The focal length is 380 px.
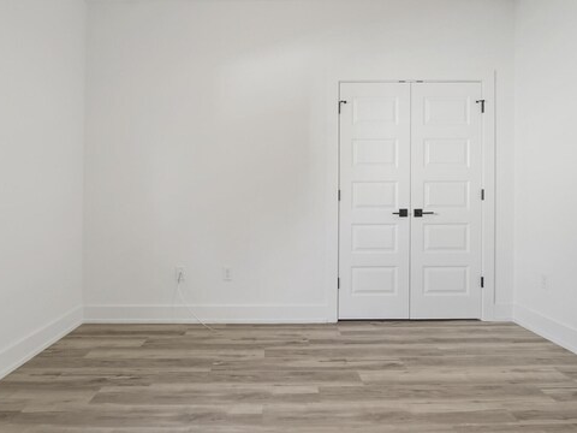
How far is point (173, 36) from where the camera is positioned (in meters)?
3.46

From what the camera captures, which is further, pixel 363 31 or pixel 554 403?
pixel 363 31

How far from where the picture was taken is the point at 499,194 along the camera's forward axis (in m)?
3.62

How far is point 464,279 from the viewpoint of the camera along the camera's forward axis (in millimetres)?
3635

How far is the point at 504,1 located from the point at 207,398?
4.17 metres

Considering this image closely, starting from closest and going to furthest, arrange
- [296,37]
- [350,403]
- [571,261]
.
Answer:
[350,403]
[571,261]
[296,37]

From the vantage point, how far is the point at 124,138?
136 inches

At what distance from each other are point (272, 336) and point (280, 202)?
1194 millimetres

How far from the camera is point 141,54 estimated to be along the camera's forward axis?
3.45 metres

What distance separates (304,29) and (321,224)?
5.96 feet

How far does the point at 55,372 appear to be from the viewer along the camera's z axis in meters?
2.42

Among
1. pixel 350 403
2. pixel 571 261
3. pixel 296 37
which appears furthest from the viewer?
pixel 296 37

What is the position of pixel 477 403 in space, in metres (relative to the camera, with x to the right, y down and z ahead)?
(1.03, 1.02, 2.11)

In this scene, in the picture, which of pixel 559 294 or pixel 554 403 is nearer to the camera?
pixel 554 403

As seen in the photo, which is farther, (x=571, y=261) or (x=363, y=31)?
(x=363, y=31)

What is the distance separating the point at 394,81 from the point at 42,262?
339 cm

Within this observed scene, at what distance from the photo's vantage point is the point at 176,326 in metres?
3.40

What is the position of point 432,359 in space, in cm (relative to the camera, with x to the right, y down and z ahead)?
(101, 101, 271)

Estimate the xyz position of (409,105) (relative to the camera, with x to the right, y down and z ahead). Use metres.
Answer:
(1.13, -1.04, 3.58)

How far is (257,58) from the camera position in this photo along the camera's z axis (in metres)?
3.50

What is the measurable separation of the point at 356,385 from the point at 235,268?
1621mm

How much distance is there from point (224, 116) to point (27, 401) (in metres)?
2.59

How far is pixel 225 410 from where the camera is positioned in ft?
6.54
